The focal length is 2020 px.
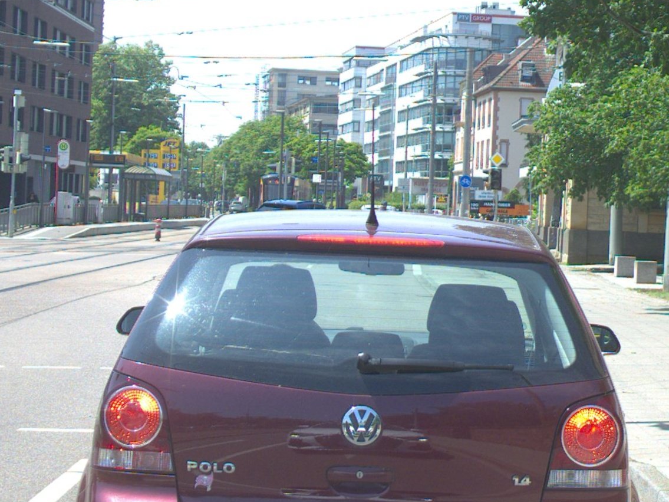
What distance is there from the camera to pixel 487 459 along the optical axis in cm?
538

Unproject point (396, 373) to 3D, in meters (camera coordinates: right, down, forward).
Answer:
(0.18, 0.34, 5.71)

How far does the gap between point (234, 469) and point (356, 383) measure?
15.6 inches

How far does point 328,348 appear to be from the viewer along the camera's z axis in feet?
22.0

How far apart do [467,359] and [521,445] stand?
17.0 inches

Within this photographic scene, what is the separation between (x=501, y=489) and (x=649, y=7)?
25.5 metres

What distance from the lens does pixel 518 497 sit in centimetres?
539

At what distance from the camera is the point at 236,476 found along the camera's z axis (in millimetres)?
5413

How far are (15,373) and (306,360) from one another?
445 inches

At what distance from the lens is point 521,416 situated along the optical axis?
213 inches

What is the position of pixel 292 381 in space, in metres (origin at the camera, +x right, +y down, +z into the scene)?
(-0.12, 0.36, 5.61)

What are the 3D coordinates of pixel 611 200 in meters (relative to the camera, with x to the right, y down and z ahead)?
(8.14, -1.46, 59.12)

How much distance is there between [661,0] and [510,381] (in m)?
24.9

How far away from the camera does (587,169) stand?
52.4 meters

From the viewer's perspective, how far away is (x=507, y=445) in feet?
17.9

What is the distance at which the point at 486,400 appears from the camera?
5.36 meters

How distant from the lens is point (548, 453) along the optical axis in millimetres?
5413

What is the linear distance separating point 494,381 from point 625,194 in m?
49.1
